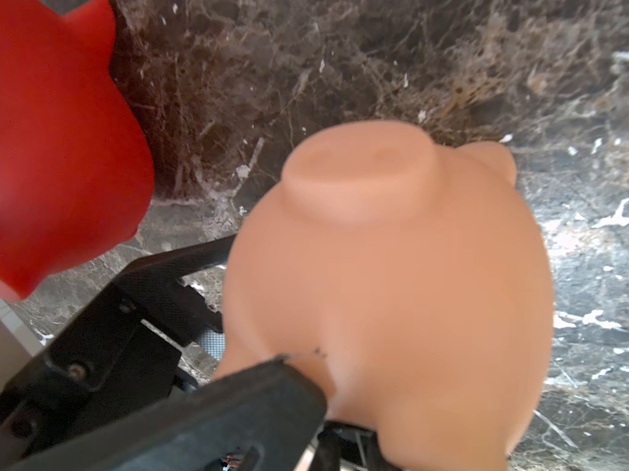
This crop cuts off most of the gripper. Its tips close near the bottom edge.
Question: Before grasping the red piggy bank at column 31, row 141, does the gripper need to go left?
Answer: yes

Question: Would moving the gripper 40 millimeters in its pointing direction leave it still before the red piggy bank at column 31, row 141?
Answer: yes

